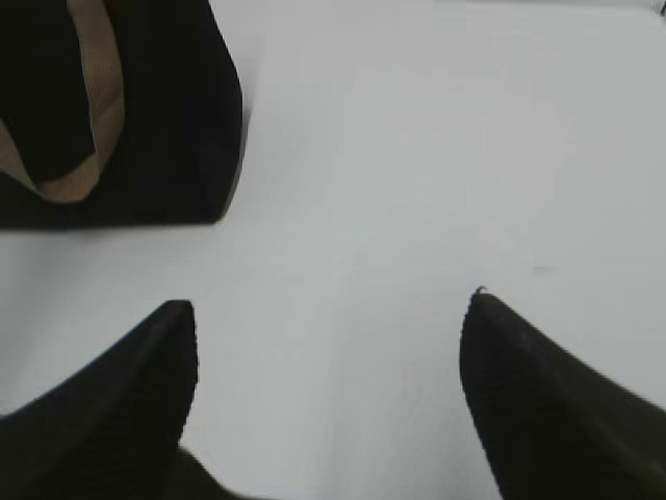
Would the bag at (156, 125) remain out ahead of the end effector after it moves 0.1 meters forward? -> Yes.
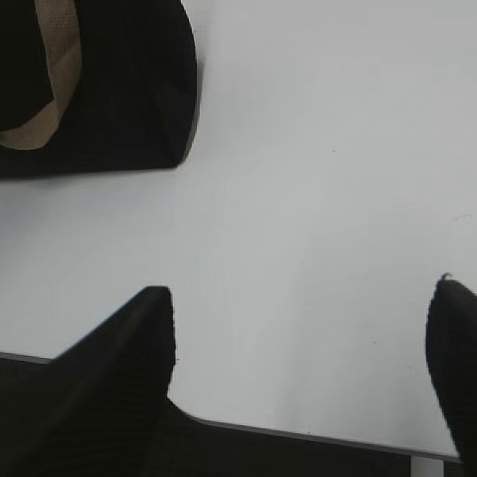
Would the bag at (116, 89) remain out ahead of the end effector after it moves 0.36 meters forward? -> No.
